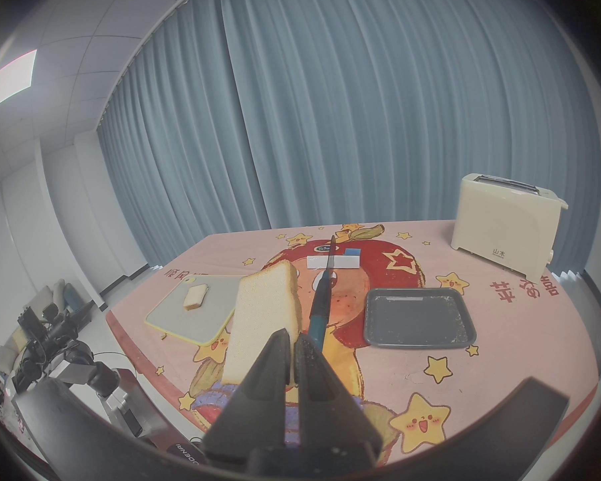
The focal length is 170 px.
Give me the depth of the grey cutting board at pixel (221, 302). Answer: 13.2 in
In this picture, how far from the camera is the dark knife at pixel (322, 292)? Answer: 9.1 in
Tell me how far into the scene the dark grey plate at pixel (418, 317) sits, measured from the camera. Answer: 8.3 in
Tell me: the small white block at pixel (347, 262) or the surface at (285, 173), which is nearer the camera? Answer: The small white block at pixel (347, 262)
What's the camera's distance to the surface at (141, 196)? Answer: 68.9 in
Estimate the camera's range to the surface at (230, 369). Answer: 3.1 in
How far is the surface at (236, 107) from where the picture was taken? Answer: 36.7 in
